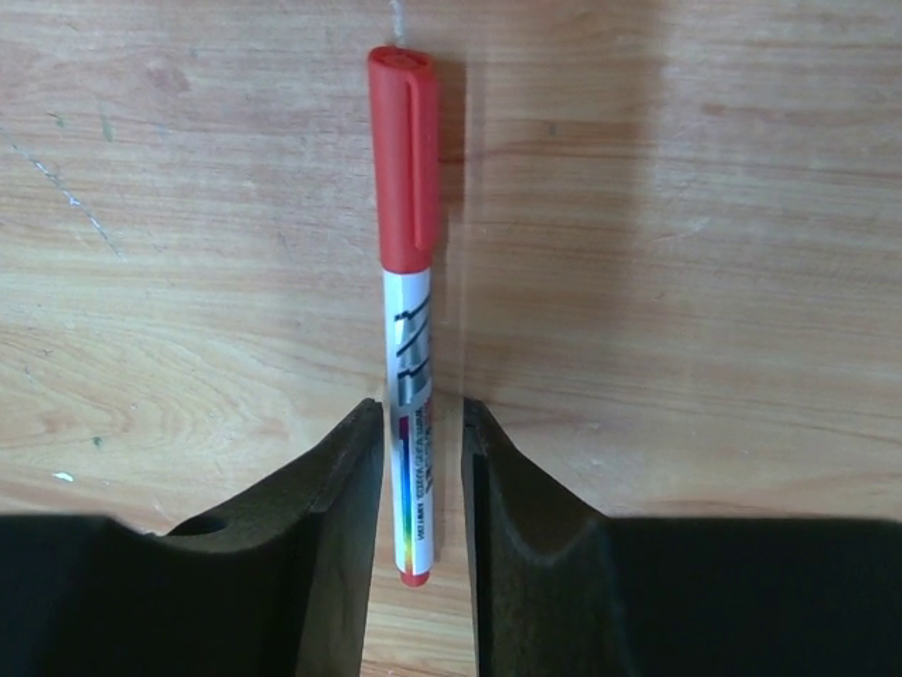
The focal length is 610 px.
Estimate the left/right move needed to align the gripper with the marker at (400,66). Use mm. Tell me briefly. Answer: Around 2 mm to the left.
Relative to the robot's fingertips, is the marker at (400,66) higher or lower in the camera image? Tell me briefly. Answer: The marker at (400,66) is higher in the camera image.
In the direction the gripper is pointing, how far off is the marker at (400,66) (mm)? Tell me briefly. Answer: Close to 24 mm.
